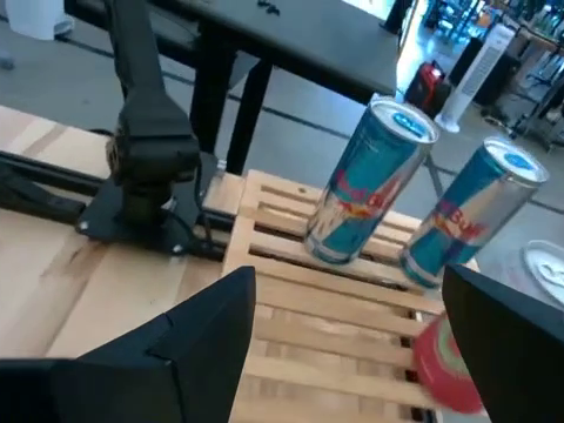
A horizontal line sweeps up the photo from the bottom edge. Which of the blue can at (x=395, y=135) or the red can at (x=444, y=377) does it touch first? The red can.
If I draw an arrow from the red can at (x=444, y=377) to the gripper, does it point left or right? Left.
Ranking the objects by how close they appear to the image's bottom edge, closest first, does the red can at (x=444, y=377) rank above the blue can at (x=395, y=135)? Yes.
If the goal is to get the blue can at (x=395, y=135) farther from the photo's vertical midline, should I tap its left or right side? Left.
